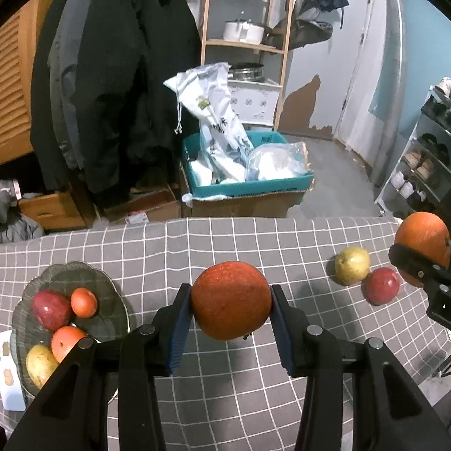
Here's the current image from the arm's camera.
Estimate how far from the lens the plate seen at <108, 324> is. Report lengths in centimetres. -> Maybe 26.3 centimetres.
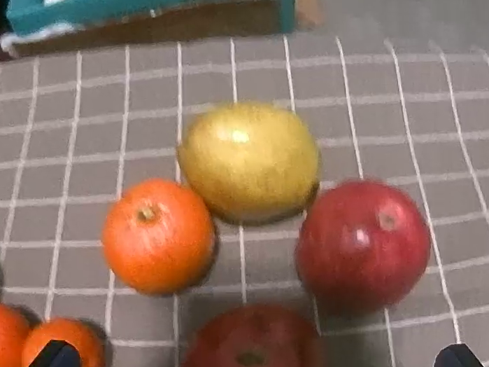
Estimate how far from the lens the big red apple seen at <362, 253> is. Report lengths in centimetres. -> Maybe 19.6 centimetres.
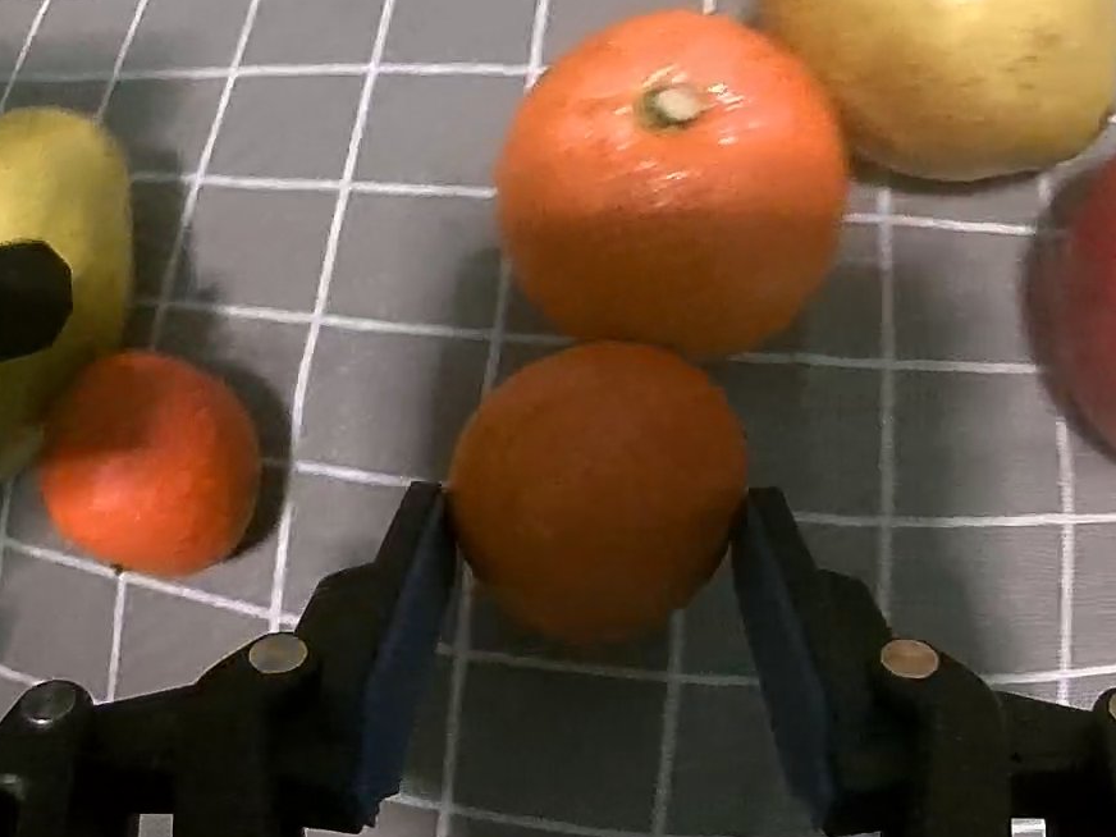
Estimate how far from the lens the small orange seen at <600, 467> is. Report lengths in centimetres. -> Maybe 10.0 centimetres.
